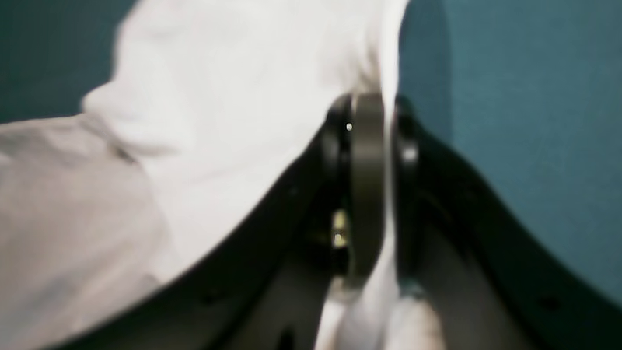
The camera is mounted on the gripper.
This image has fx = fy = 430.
**Question:** Can you tell if point (x=414, y=20) is closer to the camera than point (x=566, y=103)? True or false?
**Answer:** False.

**Question:** Where along the depth axis is point (x=6, y=53), counting from the camera, in centimeters? Answer in a sentence.
**Answer:** From the viewpoint of this photo, point (x=6, y=53) is 44.0 cm away.

**Question:** What is the distance between the camera and point (x=599, y=55), in centimeters? Answer in a sentence.
**Answer:** The distance from the camera to point (x=599, y=55) is 11.8 cm.

**Question:** How far into the scene is point (x=584, y=224), counting from the camera, in centimeters? Answer in a sentence.
**Answer:** Point (x=584, y=224) is at a depth of 11.8 cm.

